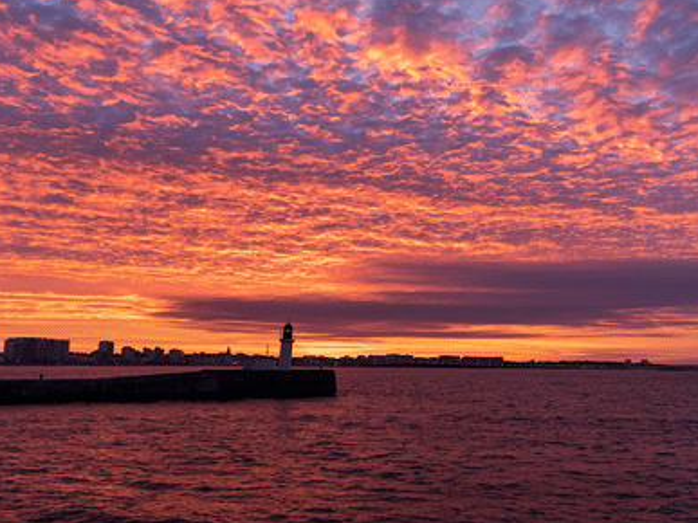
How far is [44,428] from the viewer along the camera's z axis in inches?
1536

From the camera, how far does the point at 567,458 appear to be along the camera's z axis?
29.6 metres

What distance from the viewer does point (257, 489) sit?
22.5 metres

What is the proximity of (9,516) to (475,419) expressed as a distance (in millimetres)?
39646

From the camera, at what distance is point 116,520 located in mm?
18039

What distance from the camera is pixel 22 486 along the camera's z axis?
73.3 ft

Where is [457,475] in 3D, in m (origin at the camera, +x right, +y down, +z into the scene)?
(4.59, 9.05, 25.15)

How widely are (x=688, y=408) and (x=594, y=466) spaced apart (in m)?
52.1

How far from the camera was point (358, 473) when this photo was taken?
25.8m

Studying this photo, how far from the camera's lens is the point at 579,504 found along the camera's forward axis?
20.5 meters

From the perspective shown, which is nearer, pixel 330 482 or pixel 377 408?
pixel 330 482

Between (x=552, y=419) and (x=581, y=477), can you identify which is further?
(x=552, y=419)

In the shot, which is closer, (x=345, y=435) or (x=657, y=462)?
(x=657, y=462)

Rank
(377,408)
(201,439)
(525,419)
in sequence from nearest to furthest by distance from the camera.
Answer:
1. (201,439)
2. (525,419)
3. (377,408)

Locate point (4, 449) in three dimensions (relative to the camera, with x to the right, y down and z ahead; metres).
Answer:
(-16.75, 9.25, 30.26)

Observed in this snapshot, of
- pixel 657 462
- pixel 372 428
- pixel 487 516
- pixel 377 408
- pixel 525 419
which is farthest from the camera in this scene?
pixel 377 408

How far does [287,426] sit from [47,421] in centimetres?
1659

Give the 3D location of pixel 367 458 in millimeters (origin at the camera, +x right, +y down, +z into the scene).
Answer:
(929, 9788, 29635)

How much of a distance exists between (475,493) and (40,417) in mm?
36050

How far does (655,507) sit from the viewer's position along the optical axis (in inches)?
791

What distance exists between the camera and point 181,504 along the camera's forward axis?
65.8 ft

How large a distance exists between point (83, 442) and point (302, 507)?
18.4m

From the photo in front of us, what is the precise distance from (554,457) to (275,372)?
44671mm
